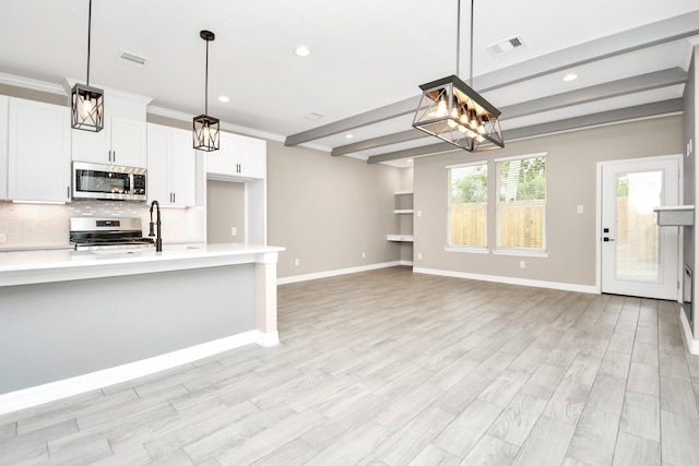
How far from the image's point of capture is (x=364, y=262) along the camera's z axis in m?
8.14

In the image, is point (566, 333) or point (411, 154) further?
point (411, 154)

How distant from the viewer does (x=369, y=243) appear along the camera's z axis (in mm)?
8297

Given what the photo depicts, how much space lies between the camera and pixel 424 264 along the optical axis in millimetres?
7621

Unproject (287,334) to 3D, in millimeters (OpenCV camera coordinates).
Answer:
(-631, 1039, 3512)

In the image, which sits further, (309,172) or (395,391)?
(309,172)

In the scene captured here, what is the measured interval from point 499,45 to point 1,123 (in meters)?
4.98

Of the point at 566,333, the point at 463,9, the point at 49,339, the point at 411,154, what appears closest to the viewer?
the point at 49,339

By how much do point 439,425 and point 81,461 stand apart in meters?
1.83

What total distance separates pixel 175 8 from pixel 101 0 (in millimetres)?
513

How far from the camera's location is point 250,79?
392 centimetres

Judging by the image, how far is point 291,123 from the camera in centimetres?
562

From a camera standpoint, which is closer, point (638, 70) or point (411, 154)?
point (638, 70)

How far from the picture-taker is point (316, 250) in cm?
707

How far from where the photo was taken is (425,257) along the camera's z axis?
25.0 feet

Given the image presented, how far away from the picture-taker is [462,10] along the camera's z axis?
269 cm

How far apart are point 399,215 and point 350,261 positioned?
2.23m

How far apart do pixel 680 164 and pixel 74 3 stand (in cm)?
697

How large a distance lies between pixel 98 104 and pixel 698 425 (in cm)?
431

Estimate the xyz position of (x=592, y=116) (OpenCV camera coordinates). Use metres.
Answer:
(3.58, -1.72, 5.06)

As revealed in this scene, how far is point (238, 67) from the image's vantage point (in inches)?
142

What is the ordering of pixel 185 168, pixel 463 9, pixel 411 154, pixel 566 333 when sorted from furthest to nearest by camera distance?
pixel 411 154 → pixel 185 168 → pixel 566 333 → pixel 463 9

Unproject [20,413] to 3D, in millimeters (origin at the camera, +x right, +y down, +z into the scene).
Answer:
(-1994, 1091, 2078)
